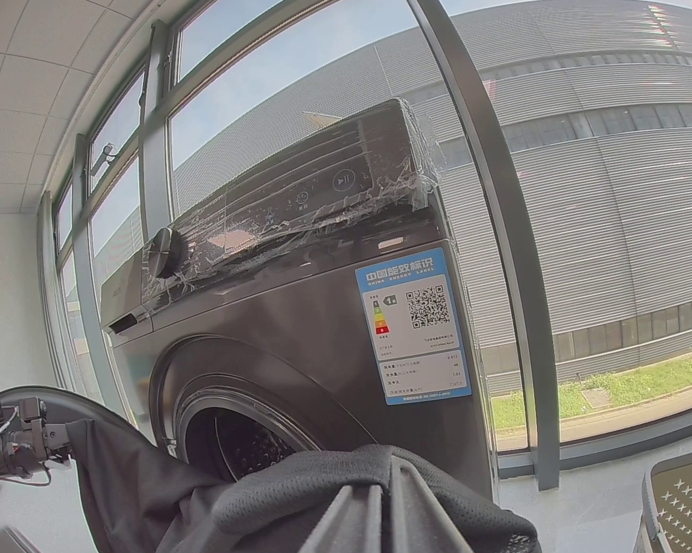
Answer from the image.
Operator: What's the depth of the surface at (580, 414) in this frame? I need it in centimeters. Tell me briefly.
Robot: Depth: 60.9 cm.
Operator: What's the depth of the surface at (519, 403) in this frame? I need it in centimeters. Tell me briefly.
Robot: Depth: 68.0 cm.
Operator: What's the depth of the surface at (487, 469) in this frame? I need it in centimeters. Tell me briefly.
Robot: Depth: 16.8 cm.
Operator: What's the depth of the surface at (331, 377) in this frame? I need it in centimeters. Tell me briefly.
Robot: Depth: 22.2 cm.
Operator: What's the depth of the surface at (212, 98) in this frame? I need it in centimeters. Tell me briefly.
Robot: Depth: 132.1 cm.
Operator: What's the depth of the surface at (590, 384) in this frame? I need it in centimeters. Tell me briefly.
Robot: Depth: 60.1 cm.
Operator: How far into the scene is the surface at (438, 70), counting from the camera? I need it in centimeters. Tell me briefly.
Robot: Approximately 80.0 cm.
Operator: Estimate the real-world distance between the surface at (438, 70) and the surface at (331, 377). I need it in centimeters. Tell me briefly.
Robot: Around 103.2 cm.
